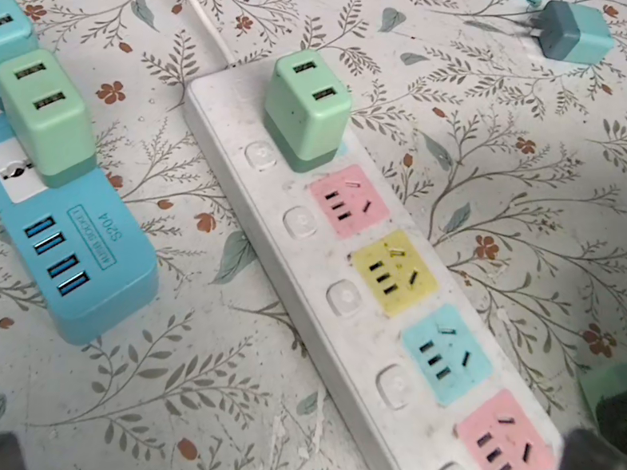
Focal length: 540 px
Imagine wiping the image blank with a sideways stroke beginning at the right border. Does the blue power strip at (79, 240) vanish ahead of the centre point?
no
Sliding the camera sideways to get the blue power strip out of the shot quickest, which way should it move, left or right?
right
Moving your eyes upward from the bottom of the picture, which do you hit first: the green plug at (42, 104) or the blue power strip?
the blue power strip
To put the green plug dead centre, is aiming the camera a bit more to the right the correct fix?
no
Does dragging the green plug rightward take it away from the middle of the image?
no
